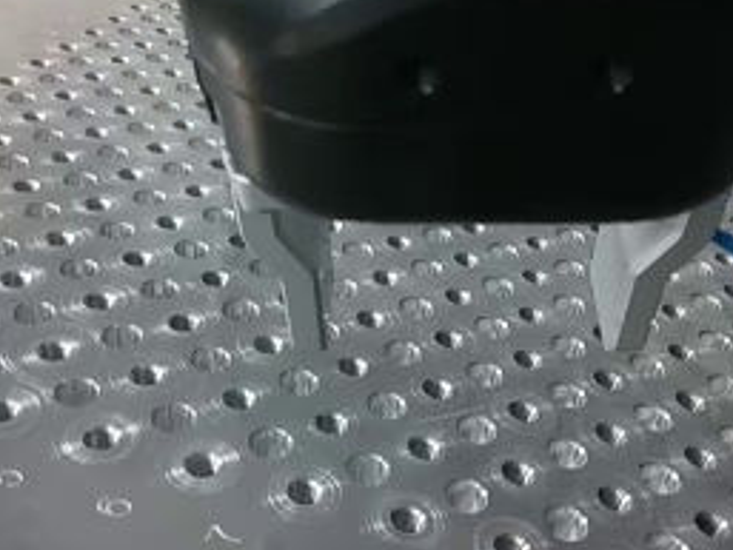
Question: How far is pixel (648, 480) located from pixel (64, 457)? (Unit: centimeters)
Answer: About 11.9cm.

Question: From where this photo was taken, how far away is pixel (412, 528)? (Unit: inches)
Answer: Around 6.3in.

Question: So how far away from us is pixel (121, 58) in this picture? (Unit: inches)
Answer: About 12.9in from the camera.

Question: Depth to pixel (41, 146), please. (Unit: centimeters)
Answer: About 26.0cm from the camera.

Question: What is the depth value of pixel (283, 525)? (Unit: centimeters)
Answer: About 15.7cm from the camera.

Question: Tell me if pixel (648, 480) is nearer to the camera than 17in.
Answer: Yes.

